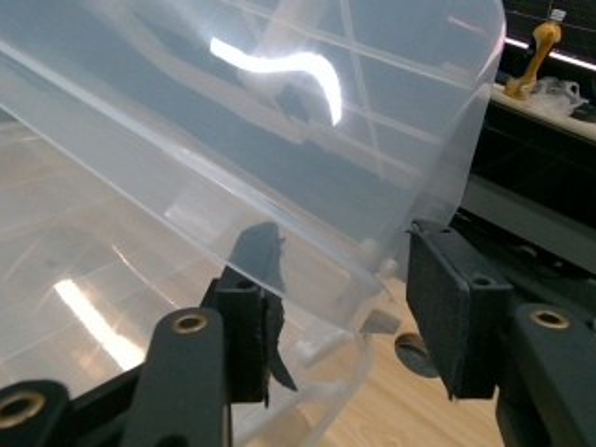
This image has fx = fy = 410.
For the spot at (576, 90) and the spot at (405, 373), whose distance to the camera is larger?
Comparing the spot at (576, 90) with the spot at (405, 373), the object at greater depth is the spot at (576, 90).

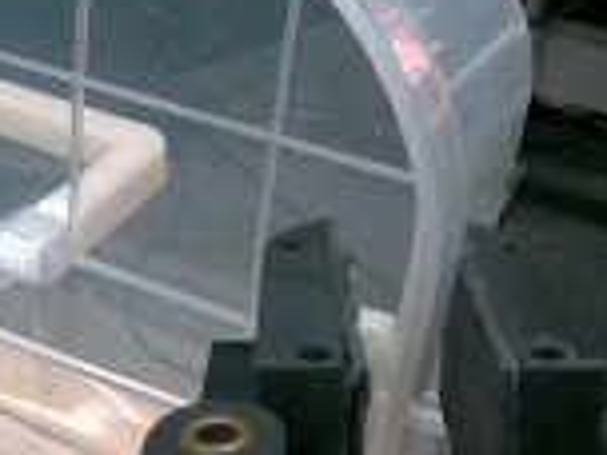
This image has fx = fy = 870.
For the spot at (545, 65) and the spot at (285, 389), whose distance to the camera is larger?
Comparing the spot at (545, 65) with the spot at (285, 389), the object at greater depth is the spot at (545, 65).

